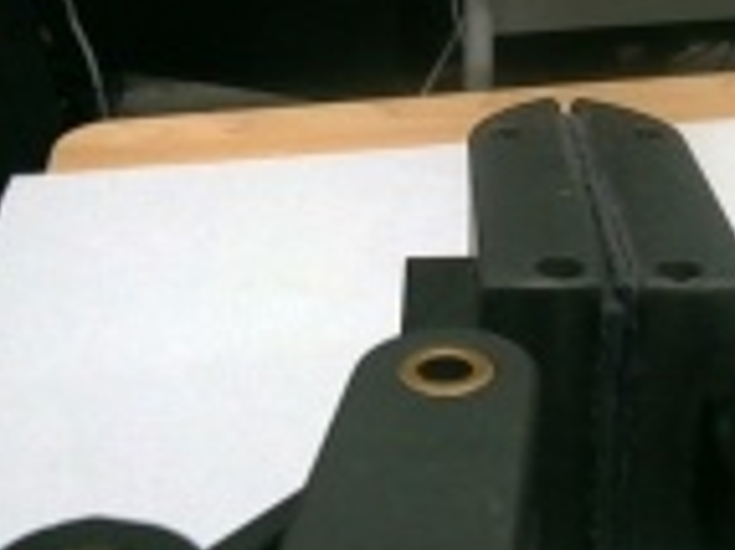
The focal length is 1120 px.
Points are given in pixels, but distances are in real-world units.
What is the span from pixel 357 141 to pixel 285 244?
4.65 inches

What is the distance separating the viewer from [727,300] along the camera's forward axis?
84 mm

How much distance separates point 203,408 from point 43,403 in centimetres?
4.6

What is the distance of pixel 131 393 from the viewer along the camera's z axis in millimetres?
327

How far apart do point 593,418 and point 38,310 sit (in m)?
0.305

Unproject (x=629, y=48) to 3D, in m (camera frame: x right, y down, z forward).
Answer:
(0.490, -0.422, 2.032)

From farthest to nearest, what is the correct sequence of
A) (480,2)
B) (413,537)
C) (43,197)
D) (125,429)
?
(480,2)
(43,197)
(125,429)
(413,537)

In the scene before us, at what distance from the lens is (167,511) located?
0.930 ft

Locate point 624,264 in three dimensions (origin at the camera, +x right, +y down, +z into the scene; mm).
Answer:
(21, -1, 89)

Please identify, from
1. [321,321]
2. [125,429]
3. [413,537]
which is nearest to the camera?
[413,537]

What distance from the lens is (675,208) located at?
97 millimetres

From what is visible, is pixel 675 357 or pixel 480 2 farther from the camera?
pixel 480 2

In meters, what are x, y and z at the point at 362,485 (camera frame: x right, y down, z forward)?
(0.000, 0.013, 0.068)

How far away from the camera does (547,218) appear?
0.318ft

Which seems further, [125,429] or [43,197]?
[43,197]

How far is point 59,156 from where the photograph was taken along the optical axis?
528mm

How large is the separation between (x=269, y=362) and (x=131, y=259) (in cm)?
8.4

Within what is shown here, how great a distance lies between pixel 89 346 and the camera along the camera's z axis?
349 millimetres

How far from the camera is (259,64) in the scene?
2104mm

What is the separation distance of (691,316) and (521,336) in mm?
13

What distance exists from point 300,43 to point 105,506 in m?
1.846

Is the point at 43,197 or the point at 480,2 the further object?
the point at 480,2

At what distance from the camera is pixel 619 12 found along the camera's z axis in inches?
76.35
